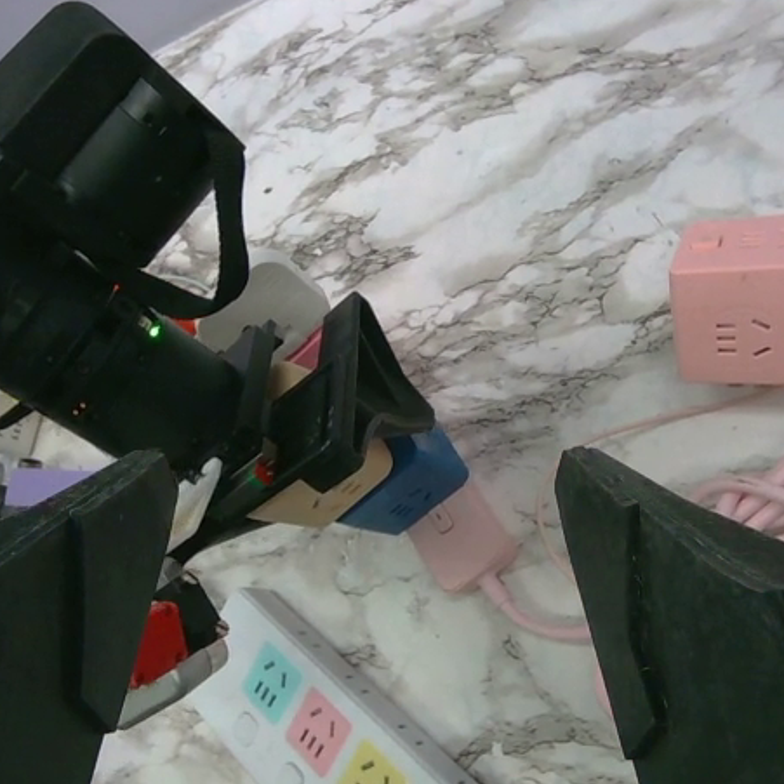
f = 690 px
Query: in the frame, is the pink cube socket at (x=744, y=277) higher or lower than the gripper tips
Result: higher
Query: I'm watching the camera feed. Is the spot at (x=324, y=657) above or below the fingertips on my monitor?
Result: below
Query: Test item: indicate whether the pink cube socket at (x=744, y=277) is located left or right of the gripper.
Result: right
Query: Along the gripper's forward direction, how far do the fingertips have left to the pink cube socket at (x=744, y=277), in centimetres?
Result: 13 centimetres
